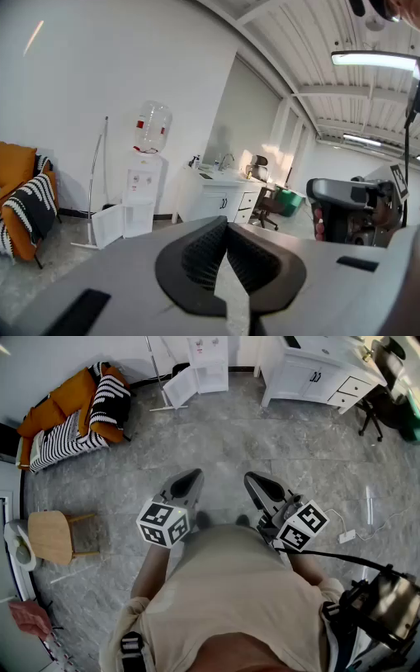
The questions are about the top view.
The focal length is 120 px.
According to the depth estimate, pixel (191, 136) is 1.4 m from the camera.
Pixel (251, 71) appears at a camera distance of 1.7 m.
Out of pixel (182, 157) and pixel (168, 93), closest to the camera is pixel (168, 93).
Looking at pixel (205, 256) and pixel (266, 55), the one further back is pixel (266, 55).
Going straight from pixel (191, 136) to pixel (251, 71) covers 1.6 m.
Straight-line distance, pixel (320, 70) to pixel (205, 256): 2.8 m.
